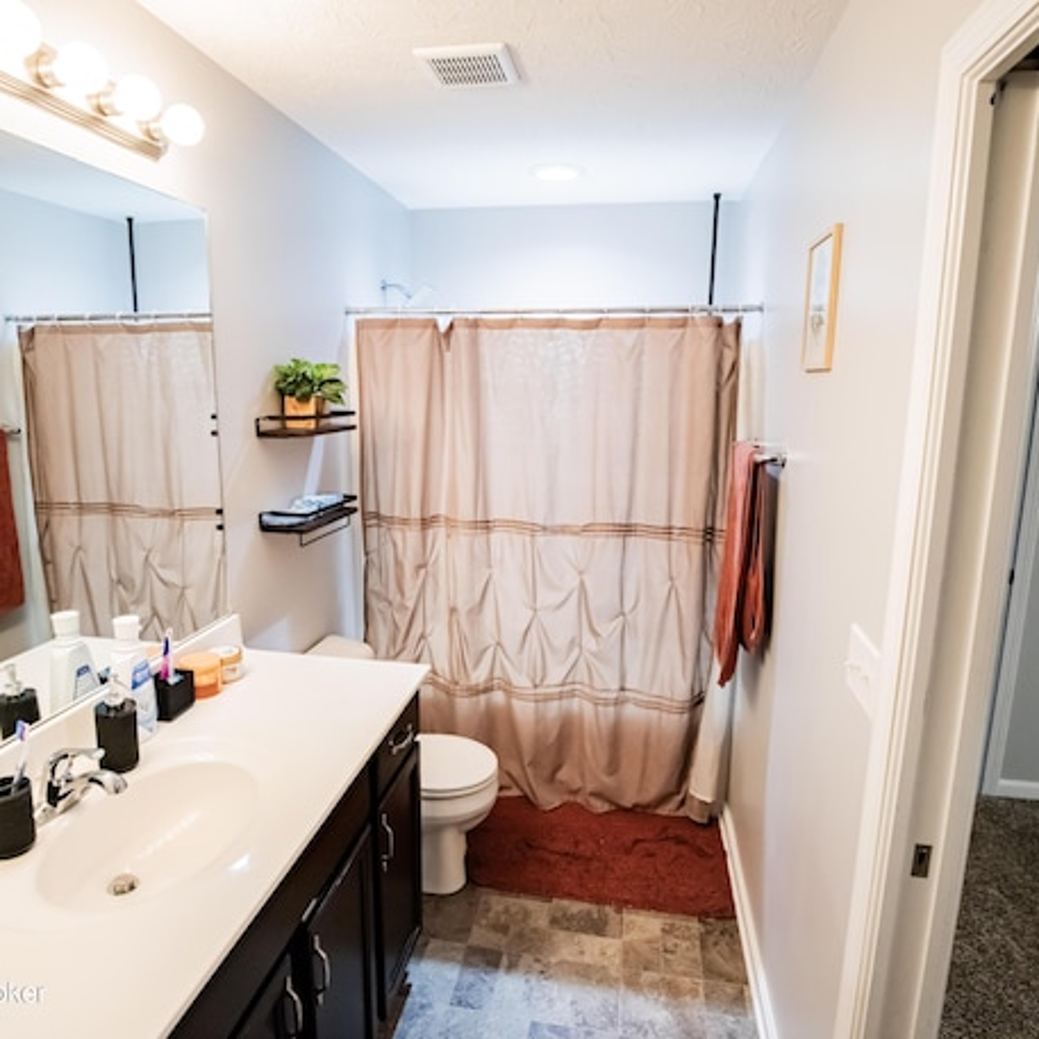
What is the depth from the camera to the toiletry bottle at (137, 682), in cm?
151.6
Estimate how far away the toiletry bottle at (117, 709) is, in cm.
138.3
